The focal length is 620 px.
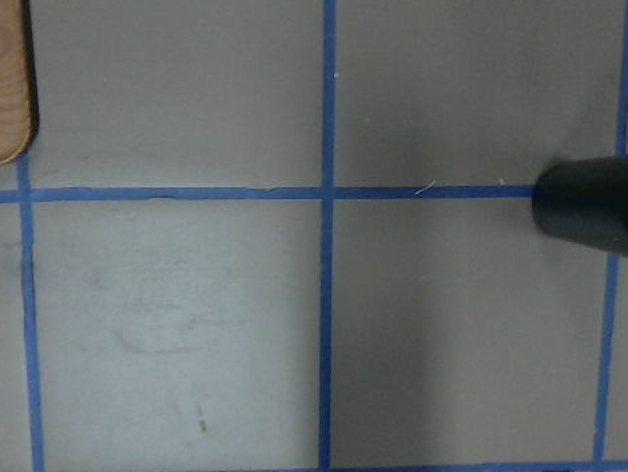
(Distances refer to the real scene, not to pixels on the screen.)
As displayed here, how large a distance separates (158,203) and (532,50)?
325 mm

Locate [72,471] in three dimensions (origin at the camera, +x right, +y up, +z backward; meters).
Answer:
(-0.205, -0.200, -0.512)

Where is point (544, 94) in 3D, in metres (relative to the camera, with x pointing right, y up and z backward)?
(0.186, 0.114, -0.510)

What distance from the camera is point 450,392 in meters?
0.527

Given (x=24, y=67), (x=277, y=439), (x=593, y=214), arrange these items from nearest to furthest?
(x=593, y=214), (x=24, y=67), (x=277, y=439)

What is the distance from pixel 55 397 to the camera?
0.505m

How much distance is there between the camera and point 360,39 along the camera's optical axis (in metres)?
0.496

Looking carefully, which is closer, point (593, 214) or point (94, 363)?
point (593, 214)

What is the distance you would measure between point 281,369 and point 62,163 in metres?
0.244

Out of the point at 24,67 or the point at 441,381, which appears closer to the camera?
the point at 24,67

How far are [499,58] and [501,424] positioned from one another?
307mm

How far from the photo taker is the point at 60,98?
0.485 meters

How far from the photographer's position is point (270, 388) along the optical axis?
517 mm

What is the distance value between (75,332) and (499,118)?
1.272ft

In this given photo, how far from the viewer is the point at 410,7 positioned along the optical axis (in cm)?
49.6

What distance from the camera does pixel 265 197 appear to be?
1.646ft

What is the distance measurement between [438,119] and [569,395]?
0.861 feet

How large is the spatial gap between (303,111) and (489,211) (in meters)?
0.173

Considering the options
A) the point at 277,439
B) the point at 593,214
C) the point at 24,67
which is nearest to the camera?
the point at 593,214

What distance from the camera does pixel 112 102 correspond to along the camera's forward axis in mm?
488

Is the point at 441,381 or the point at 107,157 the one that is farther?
the point at 441,381

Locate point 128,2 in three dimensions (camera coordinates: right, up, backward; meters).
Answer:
(-0.143, 0.180, -0.482)

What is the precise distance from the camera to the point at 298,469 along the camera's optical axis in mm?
525
